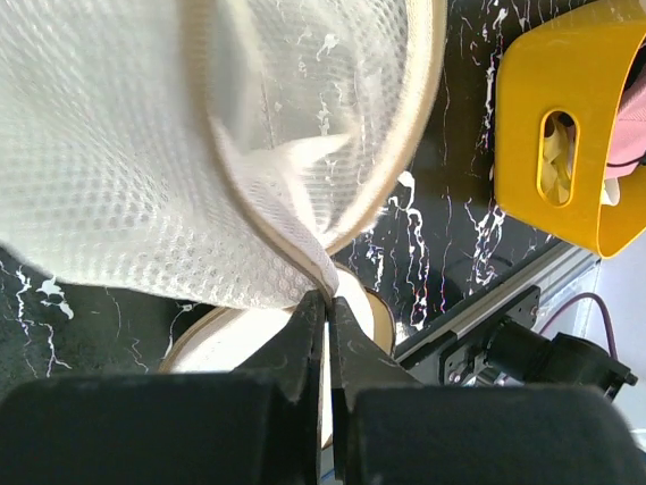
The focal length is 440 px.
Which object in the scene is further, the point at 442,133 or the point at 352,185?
the point at 442,133

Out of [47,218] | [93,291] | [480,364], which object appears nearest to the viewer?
[47,218]

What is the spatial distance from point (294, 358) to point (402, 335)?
1.227 feet

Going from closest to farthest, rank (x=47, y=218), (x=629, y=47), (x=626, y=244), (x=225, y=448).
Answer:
1. (x=225, y=448)
2. (x=47, y=218)
3. (x=629, y=47)
4. (x=626, y=244)

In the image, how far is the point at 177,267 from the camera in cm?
13.4

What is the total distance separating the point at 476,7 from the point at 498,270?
296 mm

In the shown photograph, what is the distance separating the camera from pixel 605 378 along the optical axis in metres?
0.439

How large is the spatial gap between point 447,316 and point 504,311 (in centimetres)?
10.9

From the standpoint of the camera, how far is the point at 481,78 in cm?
39.0

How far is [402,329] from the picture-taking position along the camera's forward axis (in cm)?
44.2

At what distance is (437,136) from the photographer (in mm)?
379

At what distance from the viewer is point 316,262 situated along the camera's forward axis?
0.410ft

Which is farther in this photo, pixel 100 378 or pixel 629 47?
pixel 629 47

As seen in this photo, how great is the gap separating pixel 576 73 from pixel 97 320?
14.68 inches

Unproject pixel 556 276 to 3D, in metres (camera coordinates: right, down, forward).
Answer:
(0.340, 0.049, 0.631)

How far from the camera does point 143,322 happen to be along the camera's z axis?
0.272 metres

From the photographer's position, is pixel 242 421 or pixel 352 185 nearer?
pixel 242 421

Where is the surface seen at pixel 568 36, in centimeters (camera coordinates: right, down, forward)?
(19.5, -16.3, 34.3)

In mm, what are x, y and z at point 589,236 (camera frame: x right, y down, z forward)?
(227, -5, 368)

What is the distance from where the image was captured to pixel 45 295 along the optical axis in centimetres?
23.4

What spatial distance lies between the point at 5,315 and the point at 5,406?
236 mm

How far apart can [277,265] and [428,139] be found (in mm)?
280

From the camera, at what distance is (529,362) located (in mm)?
492
